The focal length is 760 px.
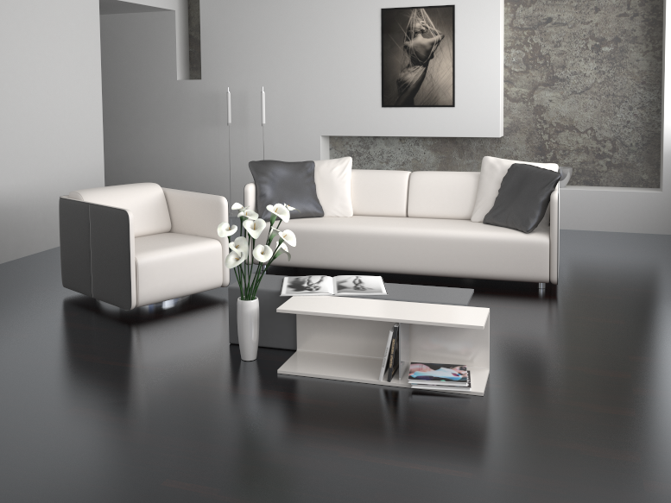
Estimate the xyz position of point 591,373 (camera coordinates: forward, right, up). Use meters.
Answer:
(3.76, 1.21, -0.57)

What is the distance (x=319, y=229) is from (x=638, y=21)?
3.87 m

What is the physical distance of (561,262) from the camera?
5.99m

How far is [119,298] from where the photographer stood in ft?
15.3

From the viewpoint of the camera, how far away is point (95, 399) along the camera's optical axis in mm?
3463

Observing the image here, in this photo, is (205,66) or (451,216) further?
(205,66)

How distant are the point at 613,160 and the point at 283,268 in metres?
3.54

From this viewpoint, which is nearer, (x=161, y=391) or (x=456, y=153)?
(x=161, y=391)

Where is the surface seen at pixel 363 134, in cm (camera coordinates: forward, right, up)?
(778, 30, 121)

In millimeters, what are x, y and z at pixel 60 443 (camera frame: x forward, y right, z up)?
(3054, -1068, -737)

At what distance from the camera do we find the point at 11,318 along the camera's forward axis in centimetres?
464

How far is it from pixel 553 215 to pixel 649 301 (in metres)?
0.78

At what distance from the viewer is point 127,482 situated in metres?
2.77

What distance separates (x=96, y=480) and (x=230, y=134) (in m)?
5.88

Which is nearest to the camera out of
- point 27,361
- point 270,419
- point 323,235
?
point 270,419

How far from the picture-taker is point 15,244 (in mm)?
6213

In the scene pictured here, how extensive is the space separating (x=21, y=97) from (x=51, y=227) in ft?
3.88

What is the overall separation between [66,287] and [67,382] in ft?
5.27

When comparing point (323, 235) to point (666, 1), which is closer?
point (323, 235)

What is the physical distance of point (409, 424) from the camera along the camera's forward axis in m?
3.22

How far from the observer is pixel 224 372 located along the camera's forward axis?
12.4 feet

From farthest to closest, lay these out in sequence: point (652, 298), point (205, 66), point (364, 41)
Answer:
point (205, 66)
point (364, 41)
point (652, 298)

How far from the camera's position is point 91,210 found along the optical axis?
4759mm
